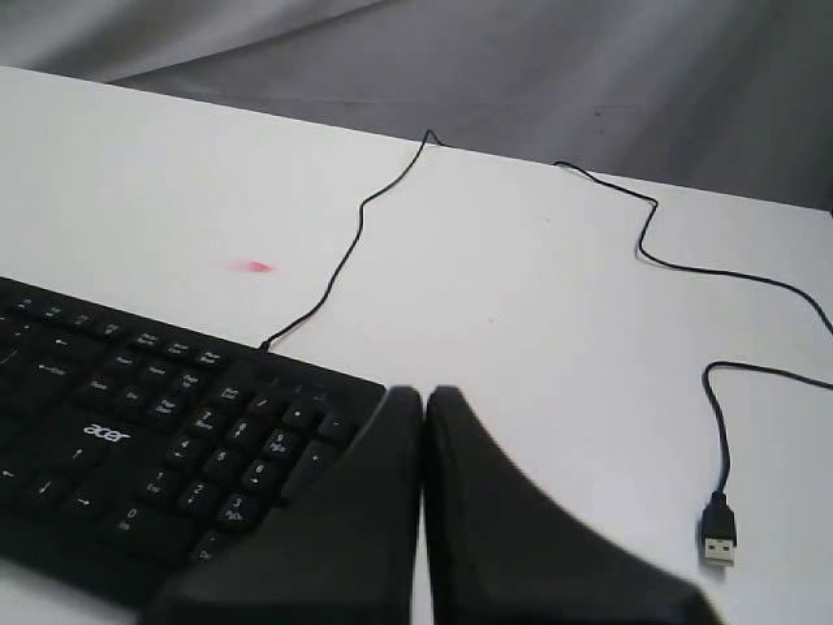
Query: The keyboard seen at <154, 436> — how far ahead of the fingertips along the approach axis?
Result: It's 6.2 inches.
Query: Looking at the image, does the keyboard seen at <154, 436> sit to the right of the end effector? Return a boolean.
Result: false
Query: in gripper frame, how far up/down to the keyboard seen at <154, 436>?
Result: You'd move 3.8 inches down.
